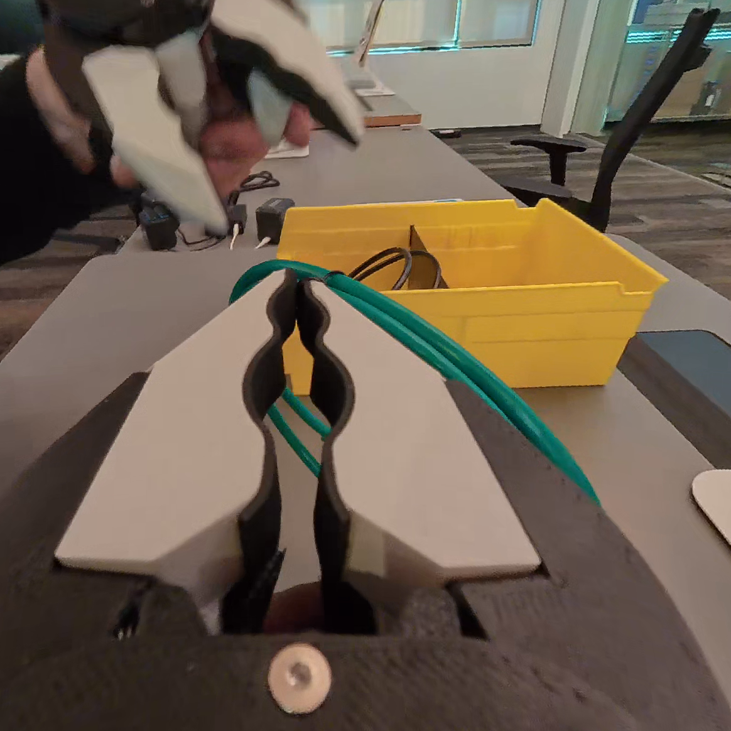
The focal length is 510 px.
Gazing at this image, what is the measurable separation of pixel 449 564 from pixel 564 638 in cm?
1.4

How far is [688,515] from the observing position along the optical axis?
0.352m

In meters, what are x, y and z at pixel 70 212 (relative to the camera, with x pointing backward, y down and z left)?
(-0.303, -0.101, 0.197)

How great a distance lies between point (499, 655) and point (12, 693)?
4.8 cm

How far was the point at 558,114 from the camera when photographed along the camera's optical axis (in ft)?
16.010

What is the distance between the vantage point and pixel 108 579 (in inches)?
2.37

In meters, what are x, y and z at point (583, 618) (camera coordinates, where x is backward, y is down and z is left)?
(-0.065, 0.029, -0.024)

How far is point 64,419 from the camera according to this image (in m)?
0.389

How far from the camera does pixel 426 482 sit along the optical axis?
78mm

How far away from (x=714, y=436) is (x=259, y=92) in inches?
15.68

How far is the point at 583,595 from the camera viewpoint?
0.221 feet

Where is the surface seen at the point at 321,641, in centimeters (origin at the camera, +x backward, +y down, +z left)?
(-5.4, 2.8, 0.5)

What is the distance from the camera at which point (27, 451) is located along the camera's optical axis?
0.357 meters

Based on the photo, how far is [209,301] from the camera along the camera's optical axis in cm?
56.5

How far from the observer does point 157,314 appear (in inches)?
21.08
